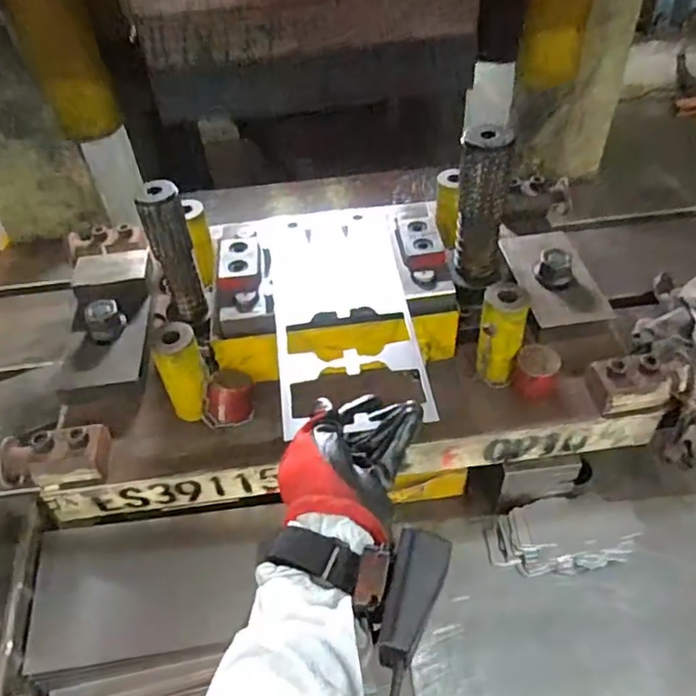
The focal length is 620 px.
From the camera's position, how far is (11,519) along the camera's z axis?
0.544 metres

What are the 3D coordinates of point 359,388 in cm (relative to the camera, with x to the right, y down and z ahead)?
(1.1, 4.0, 61.8)

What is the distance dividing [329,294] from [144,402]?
20.8 cm

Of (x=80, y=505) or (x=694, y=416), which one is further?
(x=694, y=416)

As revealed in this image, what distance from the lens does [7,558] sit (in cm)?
52.3

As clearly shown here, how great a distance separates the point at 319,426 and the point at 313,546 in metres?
0.106

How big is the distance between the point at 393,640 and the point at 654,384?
369 millimetres

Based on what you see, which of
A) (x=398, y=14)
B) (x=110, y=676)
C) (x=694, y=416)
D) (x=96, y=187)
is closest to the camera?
(x=398, y=14)

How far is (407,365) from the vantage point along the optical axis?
0.519 metres

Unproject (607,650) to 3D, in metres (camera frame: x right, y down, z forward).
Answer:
(0.236, 0.275, 0.568)

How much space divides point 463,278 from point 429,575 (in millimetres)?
373

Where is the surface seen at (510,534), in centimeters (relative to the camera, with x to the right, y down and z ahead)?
(16.2, 18.7, 62.4)

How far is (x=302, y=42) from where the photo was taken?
411 mm

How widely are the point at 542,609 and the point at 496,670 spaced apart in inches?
2.97

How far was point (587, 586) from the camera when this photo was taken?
0.608m

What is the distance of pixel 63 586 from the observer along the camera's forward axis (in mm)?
522

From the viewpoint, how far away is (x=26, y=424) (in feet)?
2.472

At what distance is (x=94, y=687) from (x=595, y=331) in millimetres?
571

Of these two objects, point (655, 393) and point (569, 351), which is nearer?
point (655, 393)

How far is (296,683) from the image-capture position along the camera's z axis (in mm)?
311

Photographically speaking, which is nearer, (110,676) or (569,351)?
(110,676)

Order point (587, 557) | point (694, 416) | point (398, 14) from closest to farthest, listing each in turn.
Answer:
point (398, 14) < point (587, 557) < point (694, 416)

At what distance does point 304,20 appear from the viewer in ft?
1.320
